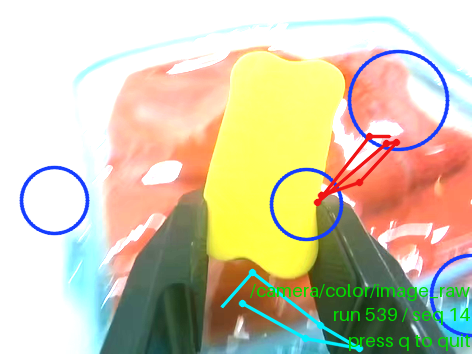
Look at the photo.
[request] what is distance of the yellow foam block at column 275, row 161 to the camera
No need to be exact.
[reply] Approx. 0.09 metres
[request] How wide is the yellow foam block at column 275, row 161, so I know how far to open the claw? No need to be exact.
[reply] Approx. 0.03 metres
